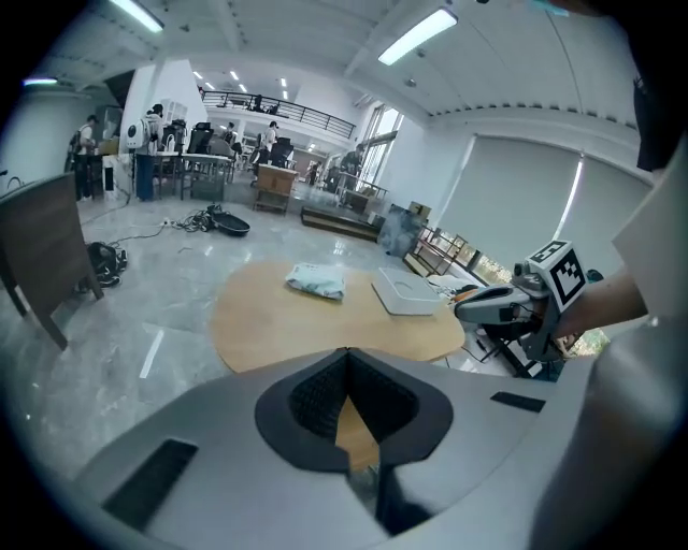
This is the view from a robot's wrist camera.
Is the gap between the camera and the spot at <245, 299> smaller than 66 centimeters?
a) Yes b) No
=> a)
